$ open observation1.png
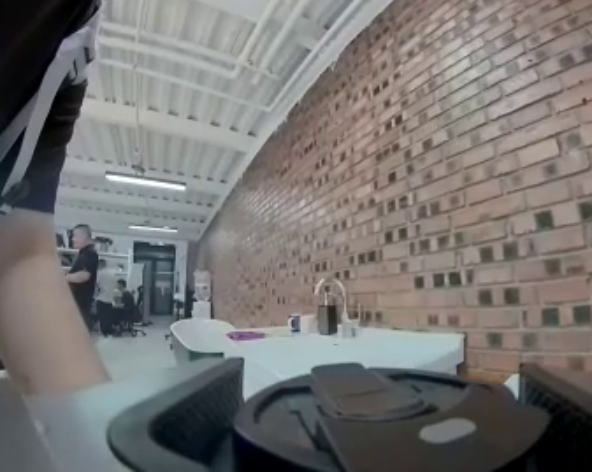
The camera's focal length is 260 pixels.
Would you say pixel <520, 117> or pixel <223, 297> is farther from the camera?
Pixel <223, 297>.

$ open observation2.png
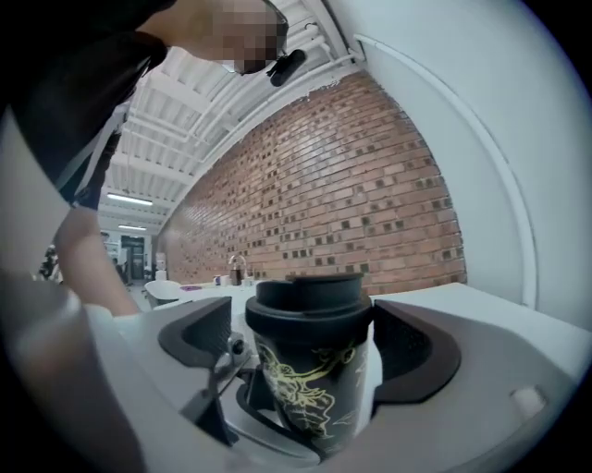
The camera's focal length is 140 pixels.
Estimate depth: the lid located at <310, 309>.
0.06 m.

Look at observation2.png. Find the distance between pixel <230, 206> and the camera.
1.36 m.

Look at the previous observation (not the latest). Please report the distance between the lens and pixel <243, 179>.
3.36 m.

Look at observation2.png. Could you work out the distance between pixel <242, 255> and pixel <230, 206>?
0.55 m.

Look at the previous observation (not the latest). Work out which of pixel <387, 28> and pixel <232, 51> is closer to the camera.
Pixel <387, 28>.

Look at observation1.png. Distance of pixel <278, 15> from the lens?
1.55 m.

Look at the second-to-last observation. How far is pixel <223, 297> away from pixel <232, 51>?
2.94 m.

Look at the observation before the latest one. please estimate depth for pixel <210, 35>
1.95 m.

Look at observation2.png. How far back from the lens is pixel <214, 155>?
1.72 m.

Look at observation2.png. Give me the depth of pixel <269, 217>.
1.04 m.

